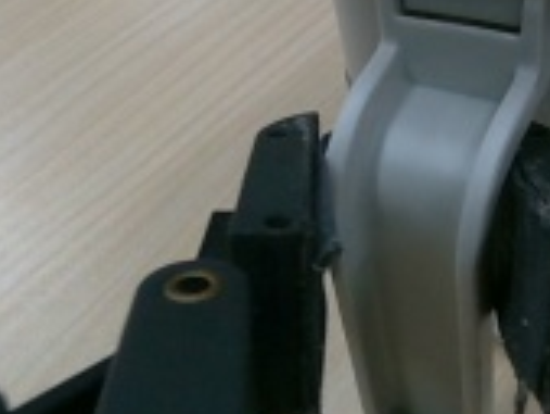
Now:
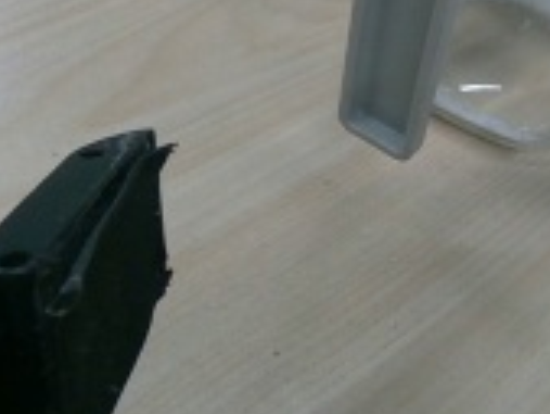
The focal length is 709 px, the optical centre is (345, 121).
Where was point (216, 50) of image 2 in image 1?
hidden
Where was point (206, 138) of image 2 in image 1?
out of view
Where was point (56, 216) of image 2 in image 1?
on the gripper
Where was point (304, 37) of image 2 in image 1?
hidden
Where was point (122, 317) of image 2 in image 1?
on the gripper
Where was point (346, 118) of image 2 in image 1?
out of view
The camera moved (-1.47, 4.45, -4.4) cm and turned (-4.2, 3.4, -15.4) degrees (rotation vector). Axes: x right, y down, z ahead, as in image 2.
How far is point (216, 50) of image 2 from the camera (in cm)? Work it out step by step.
In image 1: hidden, so can't triangulate
Depth by eye ≈ 22.4 cm
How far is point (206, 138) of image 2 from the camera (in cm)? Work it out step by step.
In image 1: out of view, so can't triangulate
Depth by eye ≈ 19.8 cm
